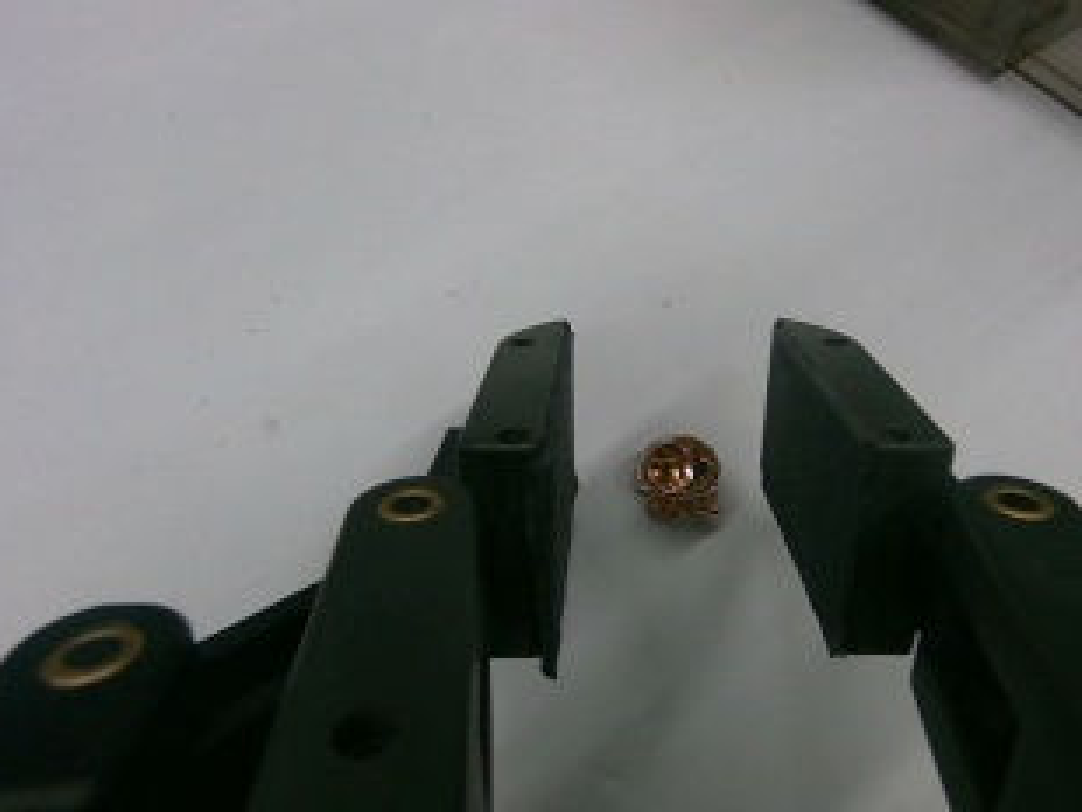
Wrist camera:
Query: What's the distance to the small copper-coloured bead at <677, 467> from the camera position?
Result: 11.0cm
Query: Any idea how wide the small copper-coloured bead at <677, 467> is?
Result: 1.2cm
